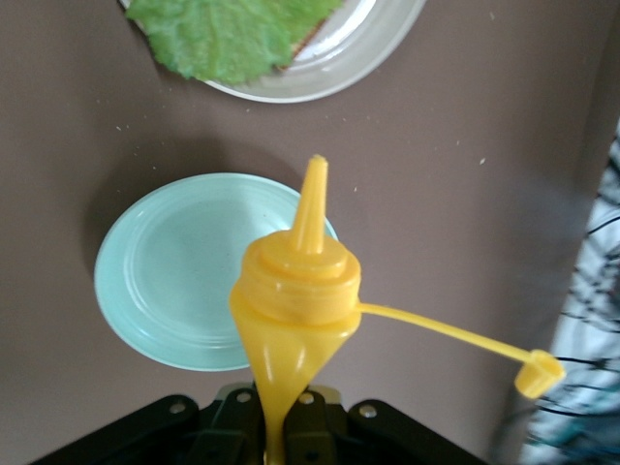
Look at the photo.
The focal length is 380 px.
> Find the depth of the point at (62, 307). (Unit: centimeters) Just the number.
31.1
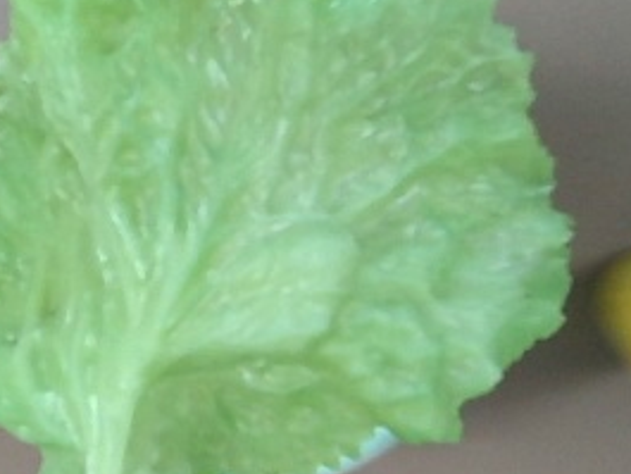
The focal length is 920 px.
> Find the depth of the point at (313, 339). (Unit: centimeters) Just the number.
14.5
